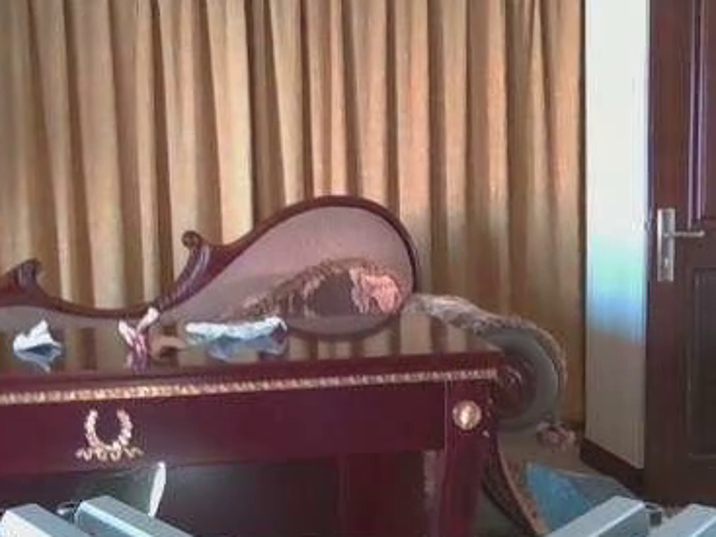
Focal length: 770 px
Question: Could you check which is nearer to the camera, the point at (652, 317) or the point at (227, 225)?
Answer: the point at (652, 317)

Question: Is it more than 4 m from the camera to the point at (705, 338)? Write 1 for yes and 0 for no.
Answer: 0

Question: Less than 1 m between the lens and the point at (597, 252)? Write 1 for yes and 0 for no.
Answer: 0

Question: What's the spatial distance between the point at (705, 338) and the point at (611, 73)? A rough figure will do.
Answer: roughly 1.0 m

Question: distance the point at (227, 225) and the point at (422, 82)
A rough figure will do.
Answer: roughly 1.1 m

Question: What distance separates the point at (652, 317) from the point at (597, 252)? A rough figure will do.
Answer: roughly 0.5 m

